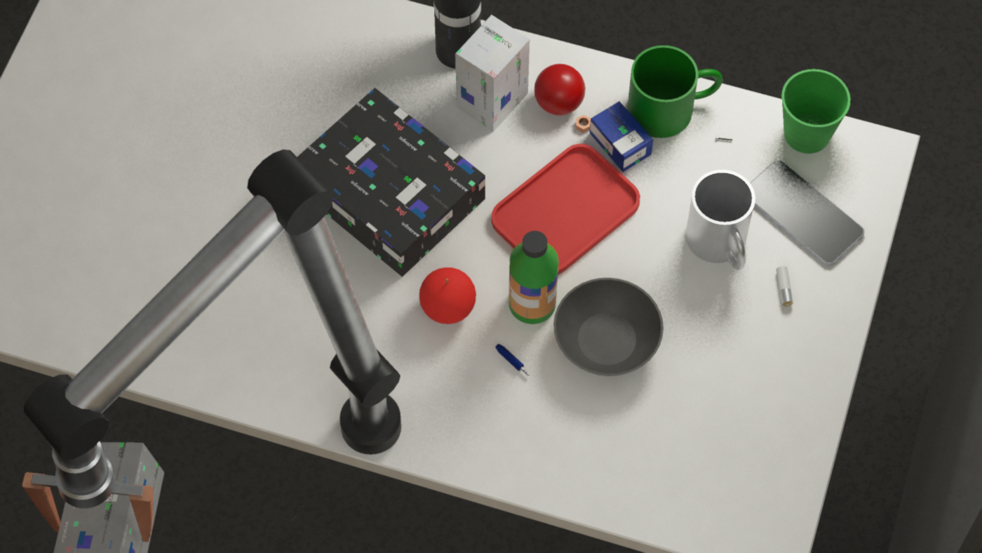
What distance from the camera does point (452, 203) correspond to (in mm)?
2696

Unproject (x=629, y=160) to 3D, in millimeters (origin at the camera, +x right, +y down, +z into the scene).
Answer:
(176, -148, 2771)

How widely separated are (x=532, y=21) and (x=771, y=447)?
1.327 m

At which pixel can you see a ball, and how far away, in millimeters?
[560,89], 2775 millimeters

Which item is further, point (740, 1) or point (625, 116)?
point (740, 1)

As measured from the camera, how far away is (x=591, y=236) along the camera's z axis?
2741 millimetres

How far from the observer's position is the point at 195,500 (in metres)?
3.324

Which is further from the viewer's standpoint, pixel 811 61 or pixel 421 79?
pixel 811 61

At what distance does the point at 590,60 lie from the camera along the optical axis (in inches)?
112.97

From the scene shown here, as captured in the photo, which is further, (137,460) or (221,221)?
(221,221)

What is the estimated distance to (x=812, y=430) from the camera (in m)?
2.620

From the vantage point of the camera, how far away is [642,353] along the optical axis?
2651 mm

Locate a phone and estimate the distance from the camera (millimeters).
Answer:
[804, 213], 2752 millimeters

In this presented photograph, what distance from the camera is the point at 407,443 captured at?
2611 millimetres

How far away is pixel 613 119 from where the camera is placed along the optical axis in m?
2.782

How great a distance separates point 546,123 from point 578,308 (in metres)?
0.280

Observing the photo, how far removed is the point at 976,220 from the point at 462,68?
1177 mm

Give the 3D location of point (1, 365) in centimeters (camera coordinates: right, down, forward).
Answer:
(-77.1, 14.1, 343.0)

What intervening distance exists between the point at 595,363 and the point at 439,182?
300 millimetres
